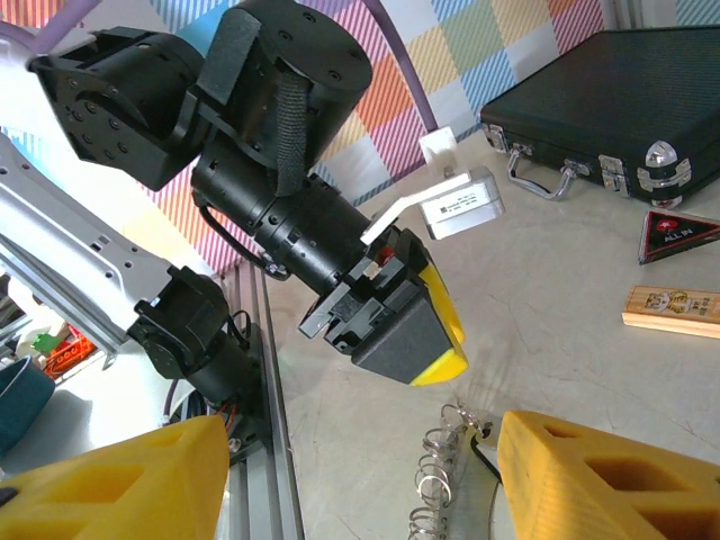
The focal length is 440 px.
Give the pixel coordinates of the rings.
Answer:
(444, 478)

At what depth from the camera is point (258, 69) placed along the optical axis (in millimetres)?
195

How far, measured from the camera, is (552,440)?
75 millimetres

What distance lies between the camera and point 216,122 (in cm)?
21.9

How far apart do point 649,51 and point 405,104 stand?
34.1 centimetres

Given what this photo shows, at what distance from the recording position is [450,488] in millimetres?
298

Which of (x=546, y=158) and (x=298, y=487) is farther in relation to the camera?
(x=546, y=158)

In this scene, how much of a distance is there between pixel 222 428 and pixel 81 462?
2.6cm

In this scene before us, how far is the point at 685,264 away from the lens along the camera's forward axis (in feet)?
1.108

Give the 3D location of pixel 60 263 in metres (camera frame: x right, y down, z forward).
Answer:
(-0.267, -0.007, 0.397)

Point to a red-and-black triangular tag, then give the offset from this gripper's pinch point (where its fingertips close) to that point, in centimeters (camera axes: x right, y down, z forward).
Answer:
[681,231], offset (26.2, -6.8, 26.0)

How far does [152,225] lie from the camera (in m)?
0.709

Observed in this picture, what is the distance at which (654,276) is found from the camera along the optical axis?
0.344 m

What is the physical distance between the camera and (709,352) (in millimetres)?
281

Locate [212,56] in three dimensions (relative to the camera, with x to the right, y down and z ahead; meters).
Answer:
(-0.066, -0.100, 0.203)

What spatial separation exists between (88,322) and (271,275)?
0.612 metres

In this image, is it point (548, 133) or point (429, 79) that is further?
point (429, 79)

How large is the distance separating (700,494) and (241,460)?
16.42 inches

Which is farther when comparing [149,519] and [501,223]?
[501,223]
